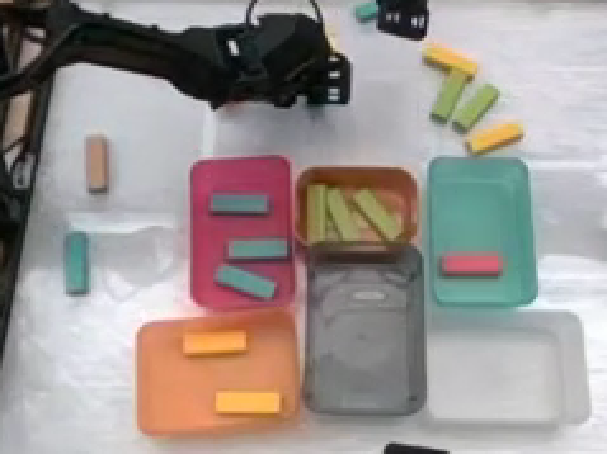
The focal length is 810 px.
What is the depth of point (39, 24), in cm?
76.5
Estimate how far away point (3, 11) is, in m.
0.753
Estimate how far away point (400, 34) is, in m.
0.897
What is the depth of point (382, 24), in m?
0.889
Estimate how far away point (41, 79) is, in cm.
74.8
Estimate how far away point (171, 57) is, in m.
0.831
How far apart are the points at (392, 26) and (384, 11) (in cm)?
1.9
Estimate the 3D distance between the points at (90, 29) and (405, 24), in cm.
33.3
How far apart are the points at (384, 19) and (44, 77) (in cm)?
35.9
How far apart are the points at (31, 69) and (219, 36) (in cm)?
23.1
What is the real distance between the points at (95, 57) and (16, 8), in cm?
8.2
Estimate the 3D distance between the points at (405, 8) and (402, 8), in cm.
0.3
